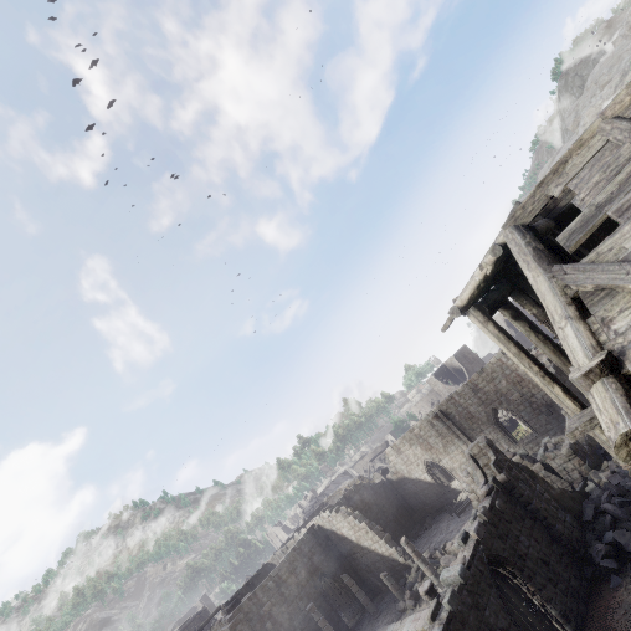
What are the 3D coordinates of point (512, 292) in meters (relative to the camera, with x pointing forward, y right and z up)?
(14.26, 6.80, 0.71)

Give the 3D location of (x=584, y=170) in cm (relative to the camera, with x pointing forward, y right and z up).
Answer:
(829, 523, 277)

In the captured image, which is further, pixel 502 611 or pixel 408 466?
pixel 408 466

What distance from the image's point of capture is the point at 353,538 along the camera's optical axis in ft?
96.6

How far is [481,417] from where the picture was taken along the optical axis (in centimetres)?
3162

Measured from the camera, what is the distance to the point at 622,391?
4.79 metres

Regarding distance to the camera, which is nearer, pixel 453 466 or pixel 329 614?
pixel 329 614

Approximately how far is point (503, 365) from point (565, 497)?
45.5 ft

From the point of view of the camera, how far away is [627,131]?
7.52 metres

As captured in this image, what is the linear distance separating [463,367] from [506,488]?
47527mm

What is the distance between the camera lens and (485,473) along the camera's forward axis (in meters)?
16.7

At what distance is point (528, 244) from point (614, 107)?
9.19 ft

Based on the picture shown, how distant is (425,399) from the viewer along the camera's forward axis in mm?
70819

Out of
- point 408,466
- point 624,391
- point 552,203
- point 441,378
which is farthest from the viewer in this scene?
point 441,378

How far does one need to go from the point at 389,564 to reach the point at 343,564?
13.9ft

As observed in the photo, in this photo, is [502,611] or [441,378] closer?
[502,611]

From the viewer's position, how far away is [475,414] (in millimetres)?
31850

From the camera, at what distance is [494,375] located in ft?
99.3

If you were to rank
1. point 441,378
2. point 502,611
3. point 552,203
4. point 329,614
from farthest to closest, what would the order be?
1. point 441,378
2. point 329,614
3. point 552,203
4. point 502,611

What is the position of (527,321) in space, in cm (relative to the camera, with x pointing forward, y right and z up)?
(1227, 632, -24)

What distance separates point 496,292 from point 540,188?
149 inches

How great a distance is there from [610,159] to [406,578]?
2757 cm

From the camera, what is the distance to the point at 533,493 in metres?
15.6
